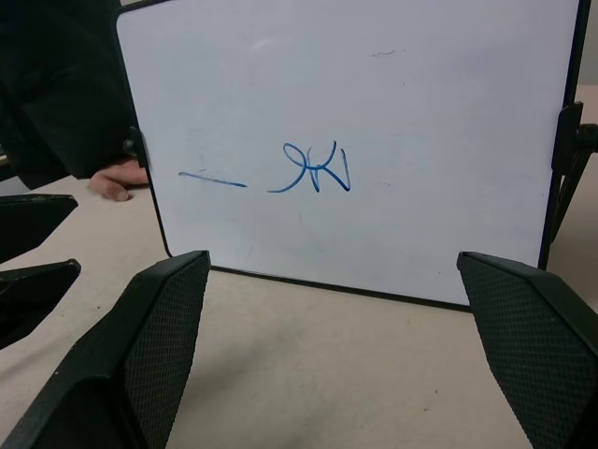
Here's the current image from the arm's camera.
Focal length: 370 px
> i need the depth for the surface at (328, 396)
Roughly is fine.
Looks like 208 millimeters.
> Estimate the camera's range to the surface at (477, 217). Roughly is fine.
Approximately 219 millimeters.
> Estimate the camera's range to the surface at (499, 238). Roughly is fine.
The camera is 219 millimeters from the surface at (499, 238).
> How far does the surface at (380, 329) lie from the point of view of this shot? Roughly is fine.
Approximately 243 millimeters.
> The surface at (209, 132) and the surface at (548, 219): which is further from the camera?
The surface at (209, 132) is farther.
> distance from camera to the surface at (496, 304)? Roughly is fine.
84 millimeters, roughly.
